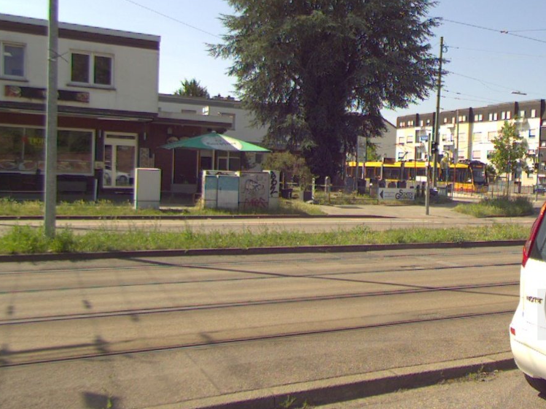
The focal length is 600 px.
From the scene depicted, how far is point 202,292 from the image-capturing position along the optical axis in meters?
7.54

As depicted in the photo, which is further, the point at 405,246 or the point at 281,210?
the point at 281,210

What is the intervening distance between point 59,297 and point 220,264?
288cm

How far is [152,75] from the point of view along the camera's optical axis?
27739 millimetres

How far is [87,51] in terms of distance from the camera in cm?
2685

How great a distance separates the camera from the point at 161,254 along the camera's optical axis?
34.4 ft

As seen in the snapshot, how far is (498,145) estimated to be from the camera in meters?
74.3

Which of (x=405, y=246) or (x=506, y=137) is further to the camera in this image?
(x=506, y=137)

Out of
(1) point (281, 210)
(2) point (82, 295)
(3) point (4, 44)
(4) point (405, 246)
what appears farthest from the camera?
(3) point (4, 44)

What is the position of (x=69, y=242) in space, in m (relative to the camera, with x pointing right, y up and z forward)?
(-3.20, -0.58, 10.36)

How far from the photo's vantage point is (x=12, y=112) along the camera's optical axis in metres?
27.8

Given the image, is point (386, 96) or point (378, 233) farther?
point (386, 96)

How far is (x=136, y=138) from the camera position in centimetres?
2979

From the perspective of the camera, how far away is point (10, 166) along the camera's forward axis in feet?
91.4

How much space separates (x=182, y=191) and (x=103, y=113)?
188 inches

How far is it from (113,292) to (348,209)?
17.3 meters

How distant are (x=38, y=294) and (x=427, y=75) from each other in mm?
37113

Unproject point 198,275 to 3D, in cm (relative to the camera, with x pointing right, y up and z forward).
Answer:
(-100, -95, 875)

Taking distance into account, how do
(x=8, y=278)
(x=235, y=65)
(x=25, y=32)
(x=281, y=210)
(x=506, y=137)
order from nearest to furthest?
(x=8, y=278)
(x=281, y=210)
(x=25, y=32)
(x=235, y=65)
(x=506, y=137)

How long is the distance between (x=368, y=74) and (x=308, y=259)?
2597 centimetres

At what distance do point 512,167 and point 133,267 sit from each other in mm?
72651

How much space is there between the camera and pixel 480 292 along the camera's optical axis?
759 cm

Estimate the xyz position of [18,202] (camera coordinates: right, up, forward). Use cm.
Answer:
(-781, 9, 2049)
